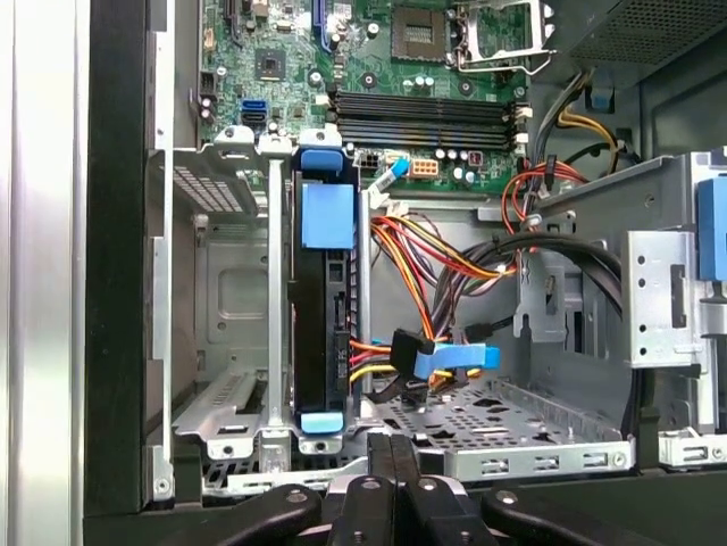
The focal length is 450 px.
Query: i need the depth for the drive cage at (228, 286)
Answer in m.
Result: Around 0.325 m.
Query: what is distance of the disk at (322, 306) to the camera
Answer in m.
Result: Around 0.185 m.
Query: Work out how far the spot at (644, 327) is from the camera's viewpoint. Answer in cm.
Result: Around 19.6 cm.
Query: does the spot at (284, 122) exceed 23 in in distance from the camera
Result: No.
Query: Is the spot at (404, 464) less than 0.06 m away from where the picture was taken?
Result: No.
